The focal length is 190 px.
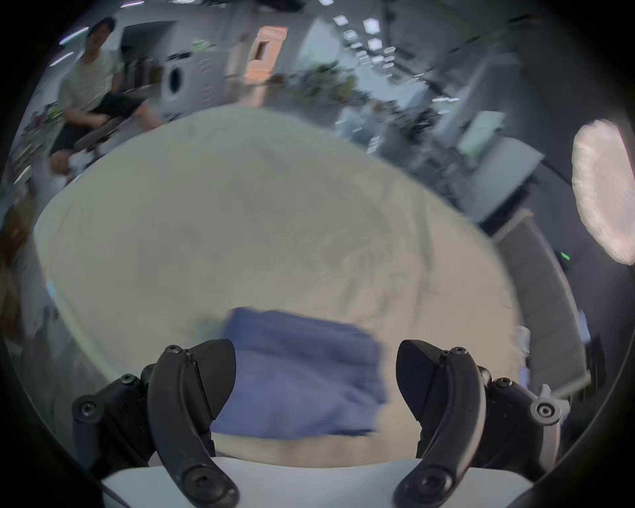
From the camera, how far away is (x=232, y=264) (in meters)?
0.285

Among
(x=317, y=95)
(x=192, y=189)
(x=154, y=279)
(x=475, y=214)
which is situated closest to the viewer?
(x=154, y=279)

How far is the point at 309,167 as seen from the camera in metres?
0.556

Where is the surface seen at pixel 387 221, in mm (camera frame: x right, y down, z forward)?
(215, -102, 551)

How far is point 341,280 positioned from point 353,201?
0.281m

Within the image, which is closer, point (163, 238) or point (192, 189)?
point (163, 238)

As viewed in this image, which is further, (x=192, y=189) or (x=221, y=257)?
(x=192, y=189)

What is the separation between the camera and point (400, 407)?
0.799 ft

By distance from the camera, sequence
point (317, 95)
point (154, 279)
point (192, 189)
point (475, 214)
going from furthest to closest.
point (317, 95) → point (475, 214) → point (192, 189) → point (154, 279)

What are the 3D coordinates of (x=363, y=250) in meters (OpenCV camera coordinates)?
(0.106, -0.011, 0.430)

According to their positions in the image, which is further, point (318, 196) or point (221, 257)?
point (318, 196)

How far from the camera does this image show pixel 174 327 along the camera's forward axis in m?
0.196

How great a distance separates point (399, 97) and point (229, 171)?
686.5 centimetres

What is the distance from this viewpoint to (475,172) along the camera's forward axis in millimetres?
2564

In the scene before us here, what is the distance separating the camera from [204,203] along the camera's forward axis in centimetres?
32.6

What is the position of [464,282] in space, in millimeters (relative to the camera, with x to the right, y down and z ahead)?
(561, 107, 578)

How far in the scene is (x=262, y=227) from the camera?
0.351 m

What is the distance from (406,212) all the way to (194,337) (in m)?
0.737

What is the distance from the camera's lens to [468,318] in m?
0.468

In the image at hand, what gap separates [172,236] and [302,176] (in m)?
0.375

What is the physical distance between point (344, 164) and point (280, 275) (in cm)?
56.5

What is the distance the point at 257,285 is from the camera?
0.285 meters

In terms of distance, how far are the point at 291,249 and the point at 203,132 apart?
54.9 cm
